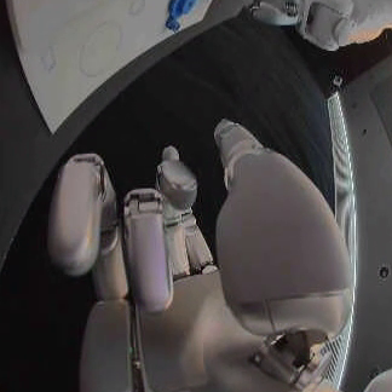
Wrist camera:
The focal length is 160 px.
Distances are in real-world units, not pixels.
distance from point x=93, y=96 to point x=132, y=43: 9.3 centimetres
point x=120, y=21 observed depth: 14.3 centimetres
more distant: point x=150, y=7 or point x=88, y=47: point x=150, y=7
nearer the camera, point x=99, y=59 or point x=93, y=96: point x=99, y=59
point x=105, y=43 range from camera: 15.2 centimetres
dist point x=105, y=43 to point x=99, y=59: 1.9 centimetres
